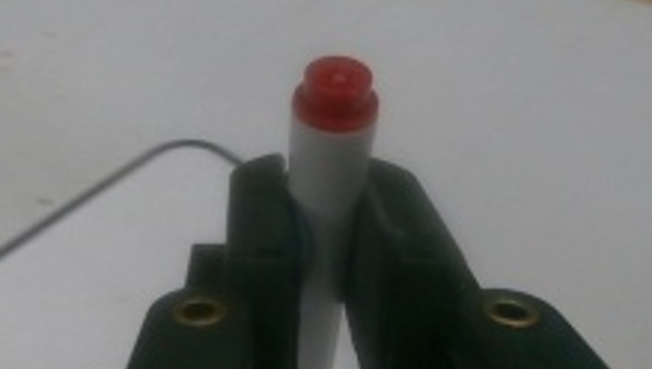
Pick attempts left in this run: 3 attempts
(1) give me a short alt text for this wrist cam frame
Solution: A white marker-like stick with a red end held between two dark gripper fingers.
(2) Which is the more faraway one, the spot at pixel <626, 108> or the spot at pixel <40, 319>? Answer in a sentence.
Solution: The spot at pixel <626, 108>, it's more distant.
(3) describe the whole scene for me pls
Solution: Two dark gripper jaws, each with a brass-coloured ring, are closed around an upright white cylinder with a red end. Behind them is a plain pale surface, with a thin dark cable curving in from the left. The image is a bit blurry.
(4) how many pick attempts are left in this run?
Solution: There are 3 attempts left.
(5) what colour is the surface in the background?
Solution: It's a pale grey or off-white.
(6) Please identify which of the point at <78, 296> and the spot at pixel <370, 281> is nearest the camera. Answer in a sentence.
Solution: The closer one is the spot at pixel <370, 281>.
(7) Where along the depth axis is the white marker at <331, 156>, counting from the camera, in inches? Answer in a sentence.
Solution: The depth is 3 inches.
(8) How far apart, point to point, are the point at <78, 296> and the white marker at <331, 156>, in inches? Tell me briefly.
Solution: Around 6 inches, point to point.
